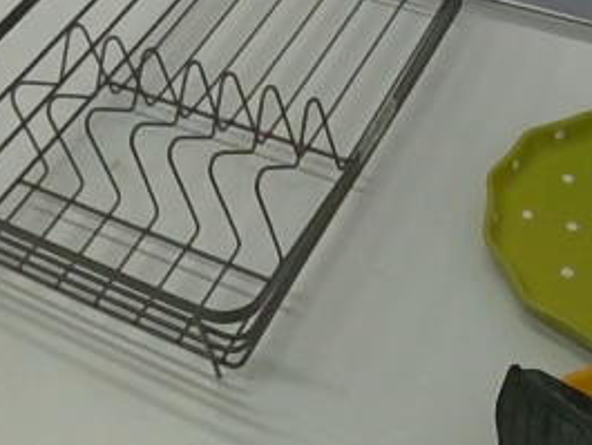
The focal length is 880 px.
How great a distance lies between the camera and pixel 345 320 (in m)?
0.54

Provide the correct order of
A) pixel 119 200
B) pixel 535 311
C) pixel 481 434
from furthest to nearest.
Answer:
pixel 119 200, pixel 535 311, pixel 481 434

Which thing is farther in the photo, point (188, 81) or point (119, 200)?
point (188, 81)

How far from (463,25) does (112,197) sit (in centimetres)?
31.2

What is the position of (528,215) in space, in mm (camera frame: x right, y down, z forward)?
(149, -4, 582)

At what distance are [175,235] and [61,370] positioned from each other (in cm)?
11.6

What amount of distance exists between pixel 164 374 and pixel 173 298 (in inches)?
4.28

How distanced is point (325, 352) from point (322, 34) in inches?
11.23

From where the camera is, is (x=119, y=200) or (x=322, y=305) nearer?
(x=322, y=305)

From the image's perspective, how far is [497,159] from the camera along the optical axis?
0.62 m

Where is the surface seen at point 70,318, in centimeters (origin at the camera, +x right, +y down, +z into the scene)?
(-14.3, 6.1, 54.7)

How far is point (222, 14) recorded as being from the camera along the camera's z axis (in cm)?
72.6

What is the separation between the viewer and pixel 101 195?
0.60m

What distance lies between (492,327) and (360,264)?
0.09 meters

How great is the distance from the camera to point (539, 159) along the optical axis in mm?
610

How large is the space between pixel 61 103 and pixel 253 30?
0.16m

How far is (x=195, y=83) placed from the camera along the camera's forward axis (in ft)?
2.21

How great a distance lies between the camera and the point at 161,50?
70.0 cm

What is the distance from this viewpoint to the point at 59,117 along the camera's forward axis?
0.65 metres

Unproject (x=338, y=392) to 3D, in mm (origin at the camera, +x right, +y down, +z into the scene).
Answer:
(24, 99, 513)

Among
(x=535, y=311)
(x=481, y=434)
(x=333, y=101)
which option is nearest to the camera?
(x=481, y=434)

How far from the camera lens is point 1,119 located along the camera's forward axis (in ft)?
2.16
